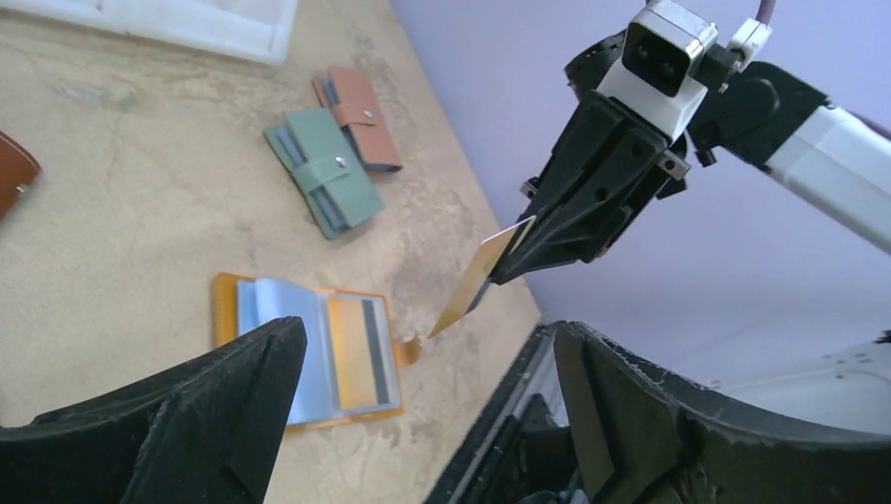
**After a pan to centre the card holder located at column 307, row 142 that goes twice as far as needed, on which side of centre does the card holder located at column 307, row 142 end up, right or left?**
Right.

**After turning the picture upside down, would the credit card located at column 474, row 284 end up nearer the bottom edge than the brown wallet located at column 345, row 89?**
No.

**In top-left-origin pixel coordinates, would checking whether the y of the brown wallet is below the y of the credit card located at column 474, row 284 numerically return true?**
Yes.

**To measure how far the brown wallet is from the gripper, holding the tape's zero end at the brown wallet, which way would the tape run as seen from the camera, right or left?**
Right.

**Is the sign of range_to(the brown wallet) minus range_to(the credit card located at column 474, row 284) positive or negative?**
Positive.

